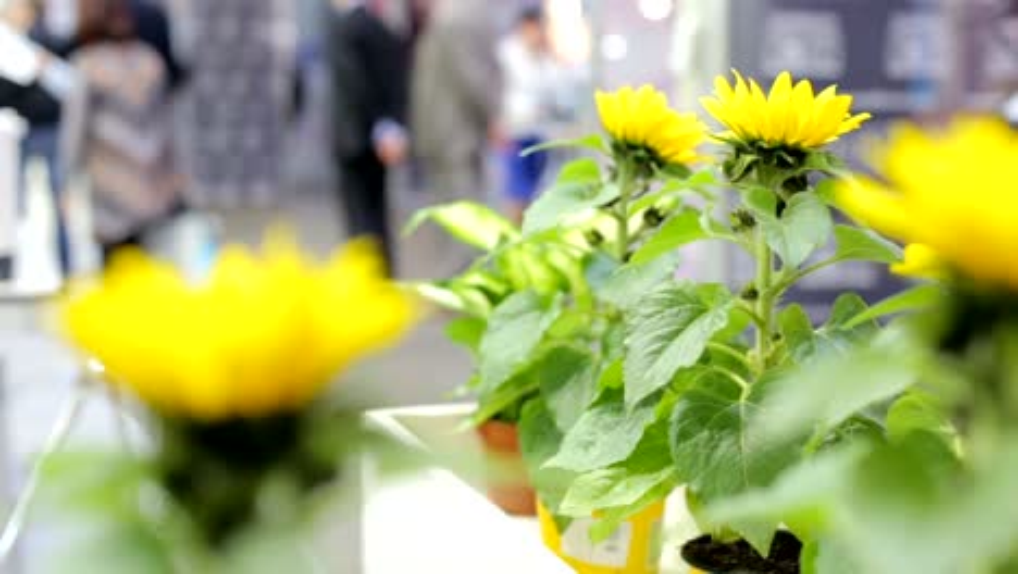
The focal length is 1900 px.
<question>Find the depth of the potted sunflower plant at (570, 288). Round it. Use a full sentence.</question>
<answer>Measured from the camera, the potted sunflower plant at (570, 288) is 163 centimetres away.</answer>
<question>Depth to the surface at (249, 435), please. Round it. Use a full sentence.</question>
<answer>The z-distance from the camera to the surface at (249, 435) is 74 centimetres.</answer>
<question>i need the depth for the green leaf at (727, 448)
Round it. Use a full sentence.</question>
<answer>The green leaf at (727, 448) sits 115 centimetres from the camera.</answer>
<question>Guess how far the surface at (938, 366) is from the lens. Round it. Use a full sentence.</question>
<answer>The depth of the surface at (938, 366) is 75 centimetres.</answer>
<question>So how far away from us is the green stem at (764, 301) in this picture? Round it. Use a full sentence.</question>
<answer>In camera coordinates, the green stem at (764, 301) has a depth of 128 centimetres.</answer>
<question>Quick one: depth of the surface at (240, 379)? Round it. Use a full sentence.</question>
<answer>Relative to the camera, the surface at (240, 379) sits at a depth of 72 centimetres.</answer>
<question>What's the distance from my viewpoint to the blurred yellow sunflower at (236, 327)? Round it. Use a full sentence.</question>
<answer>By my estimate, the blurred yellow sunflower at (236, 327) is 72 centimetres from the camera.</answer>
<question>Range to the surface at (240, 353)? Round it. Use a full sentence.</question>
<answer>Along the camera's viewing axis, the surface at (240, 353) is 72 centimetres out.</answer>
